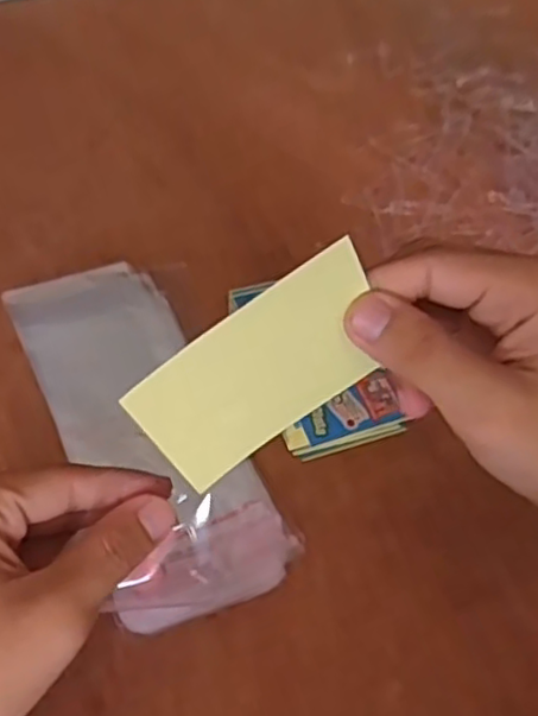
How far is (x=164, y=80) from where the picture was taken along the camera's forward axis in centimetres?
59.9

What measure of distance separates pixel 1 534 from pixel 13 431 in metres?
0.142

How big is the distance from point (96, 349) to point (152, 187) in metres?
0.144

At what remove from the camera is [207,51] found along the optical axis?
24.78 inches

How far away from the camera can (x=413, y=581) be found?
356mm

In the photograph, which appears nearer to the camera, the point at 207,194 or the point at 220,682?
the point at 220,682

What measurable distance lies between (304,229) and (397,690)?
294 millimetres

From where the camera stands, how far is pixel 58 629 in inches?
9.39

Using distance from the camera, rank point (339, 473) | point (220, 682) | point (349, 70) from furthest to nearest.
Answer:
point (349, 70) > point (339, 473) > point (220, 682)

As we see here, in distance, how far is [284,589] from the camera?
347 millimetres

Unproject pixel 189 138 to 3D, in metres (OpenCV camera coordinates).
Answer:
(-0.056, -0.150, 0.554)

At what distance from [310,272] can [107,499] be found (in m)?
0.109

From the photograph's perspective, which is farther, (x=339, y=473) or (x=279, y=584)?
(x=339, y=473)

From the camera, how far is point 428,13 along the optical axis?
72.0 centimetres

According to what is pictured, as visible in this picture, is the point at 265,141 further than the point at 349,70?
No

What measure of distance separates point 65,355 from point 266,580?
16.6cm

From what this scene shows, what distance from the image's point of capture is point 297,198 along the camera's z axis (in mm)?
528

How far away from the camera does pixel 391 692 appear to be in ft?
1.055

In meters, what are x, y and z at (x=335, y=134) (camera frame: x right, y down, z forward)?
(0.047, -0.157, 0.577)

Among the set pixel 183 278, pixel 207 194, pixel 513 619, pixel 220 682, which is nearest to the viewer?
pixel 220 682

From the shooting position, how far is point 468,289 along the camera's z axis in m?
0.274

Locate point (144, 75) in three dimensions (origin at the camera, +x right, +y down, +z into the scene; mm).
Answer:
(-94, -209, 601)

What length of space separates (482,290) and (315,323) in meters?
0.058
